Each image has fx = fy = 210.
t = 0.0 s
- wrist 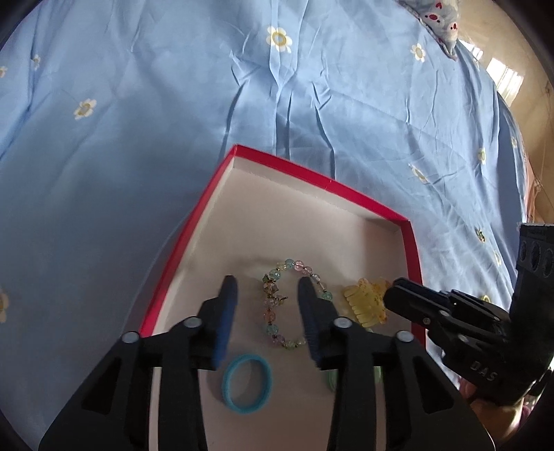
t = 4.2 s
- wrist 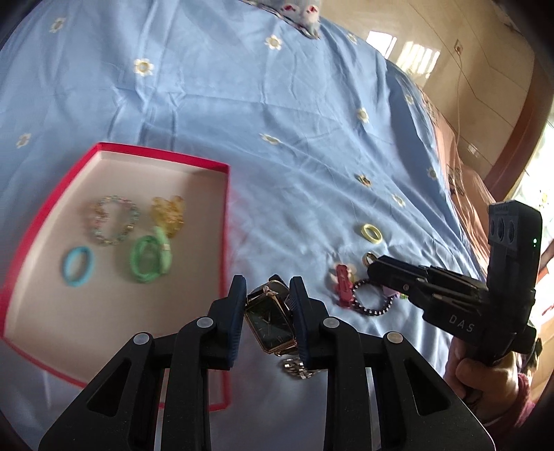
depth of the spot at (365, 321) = 8 in
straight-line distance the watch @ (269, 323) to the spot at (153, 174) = 10 in
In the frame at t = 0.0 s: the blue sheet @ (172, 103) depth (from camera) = 10 in
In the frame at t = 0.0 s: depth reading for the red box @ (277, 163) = 7 in
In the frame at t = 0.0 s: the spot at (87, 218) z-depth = 6 in
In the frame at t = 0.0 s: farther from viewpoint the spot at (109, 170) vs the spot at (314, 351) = The spot at (109, 170)
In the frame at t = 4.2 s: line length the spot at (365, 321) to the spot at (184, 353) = 8 in
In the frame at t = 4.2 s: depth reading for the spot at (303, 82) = 18 in
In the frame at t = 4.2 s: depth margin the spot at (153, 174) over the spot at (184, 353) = 8 in
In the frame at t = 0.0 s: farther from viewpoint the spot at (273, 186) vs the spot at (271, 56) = The spot at (271, 56)
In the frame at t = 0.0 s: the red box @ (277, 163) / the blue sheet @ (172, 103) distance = 8 in
